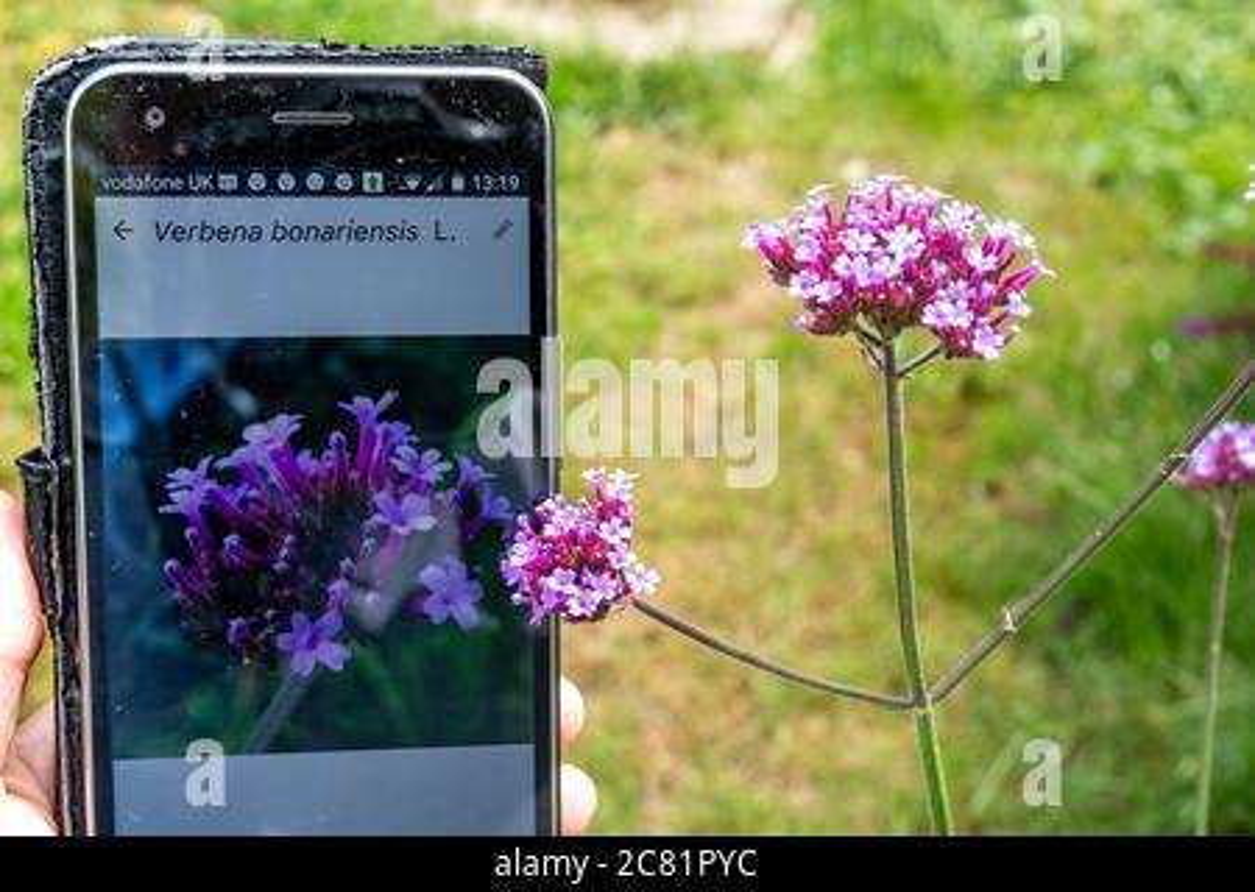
The photo places the green stem seen at (x=907, y=595) at a depth of 43.5 cm.
From the viewpoint of this photo, point (x=224, y=564) is 45.9 cm away.
Along the camera's viewing axis, point (x=366, y=174) is 46.4 cm out.
The range from the camera to point (x=478, y=280) is 46.9 cm.
Point (x=408, y=670) has a depth from the camera of 47.0 cm.
